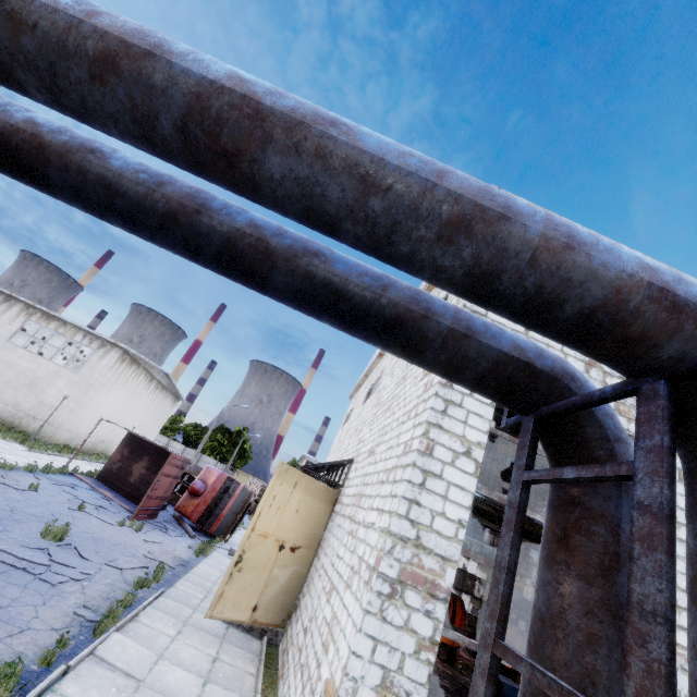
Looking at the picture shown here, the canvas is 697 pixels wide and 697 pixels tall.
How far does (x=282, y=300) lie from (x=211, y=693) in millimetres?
7919

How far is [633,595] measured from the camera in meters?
1.45

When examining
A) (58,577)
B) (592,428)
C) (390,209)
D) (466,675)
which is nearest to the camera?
(390,209)

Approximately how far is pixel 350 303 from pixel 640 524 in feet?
6.60

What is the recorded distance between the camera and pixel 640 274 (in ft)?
5.48

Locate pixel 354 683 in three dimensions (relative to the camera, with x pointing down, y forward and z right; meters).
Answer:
(4.25, 4.42, 0.08)

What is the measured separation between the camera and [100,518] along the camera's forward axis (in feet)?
43.4

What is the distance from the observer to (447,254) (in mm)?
1732

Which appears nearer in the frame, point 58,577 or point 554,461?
point 554,461

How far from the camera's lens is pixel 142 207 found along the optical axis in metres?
2.62

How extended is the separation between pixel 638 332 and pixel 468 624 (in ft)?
85.0

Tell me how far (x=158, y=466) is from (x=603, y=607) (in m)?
21.0

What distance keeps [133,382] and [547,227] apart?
113ft

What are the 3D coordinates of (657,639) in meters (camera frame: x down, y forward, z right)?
(1.09, 1.30, 1.16)

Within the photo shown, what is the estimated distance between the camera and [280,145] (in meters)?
1.67

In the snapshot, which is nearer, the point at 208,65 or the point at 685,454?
the point at 208,65

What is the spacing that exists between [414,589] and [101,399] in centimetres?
2952

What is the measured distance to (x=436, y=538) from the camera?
17.2 feet

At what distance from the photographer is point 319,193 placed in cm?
173

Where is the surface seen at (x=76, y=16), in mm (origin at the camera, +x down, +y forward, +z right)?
(-1593, 1674, -1305)

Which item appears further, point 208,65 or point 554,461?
point 554,461

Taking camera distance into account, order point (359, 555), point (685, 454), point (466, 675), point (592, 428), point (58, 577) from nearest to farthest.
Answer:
point (685, 454) → point (592, 428) → point (359, 555) → point (58, 577) → point (466, 675)

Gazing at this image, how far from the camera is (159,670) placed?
20.9ft
